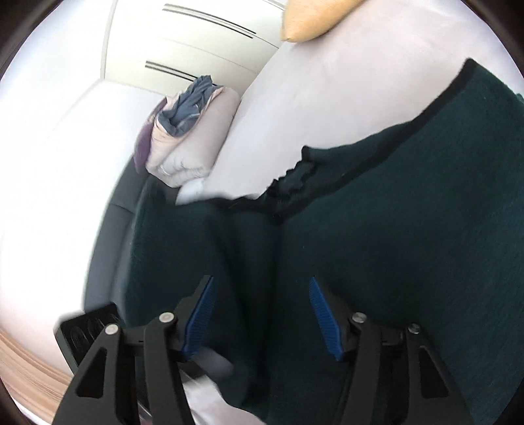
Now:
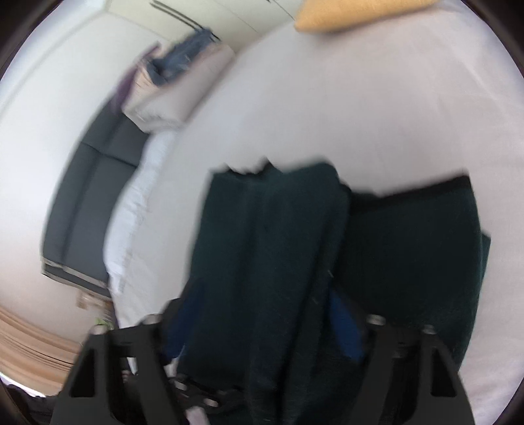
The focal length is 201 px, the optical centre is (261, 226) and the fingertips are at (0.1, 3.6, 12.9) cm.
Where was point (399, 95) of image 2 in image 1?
[392, 54]
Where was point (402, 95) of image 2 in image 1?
[394, 52]
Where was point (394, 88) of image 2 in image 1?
[385, 51]
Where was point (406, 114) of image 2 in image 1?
[404, 63]
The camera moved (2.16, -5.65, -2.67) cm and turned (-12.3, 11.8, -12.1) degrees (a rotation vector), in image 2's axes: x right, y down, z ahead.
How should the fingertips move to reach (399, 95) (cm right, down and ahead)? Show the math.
In image 1: (392, 54)
Lens distortion: too large to triangulate
Depth ≈ 14.7 cm
Right of the camera ≈ 15.4 cm
Down from the camera ≈ -14.6 cm
From the fingertips = (right, down, depth) - fingertips = (15.4, -14.6, 14.7) - (0.1, 3.6, 12.9) = (15.3, -18.2, 1.8) cm
If I closed now, would that point be between the fingertips? no
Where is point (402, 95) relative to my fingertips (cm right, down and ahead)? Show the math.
In image 1: (394, 52)
Lens distortion: too large to triangulate
Depth ≈ 14.4 cm
Right of the camera ≈ 15.6 cm
Down from the camera ≈ -14.6 cm
From the fingertips = (right, down, depth) - fingertips = (15.6, -14.6, 14.4) - (0.1, 3.6, 12.9) = (15.5, -18.2, 1.5) cm
If I closed now, would that point be between the fingertips? no
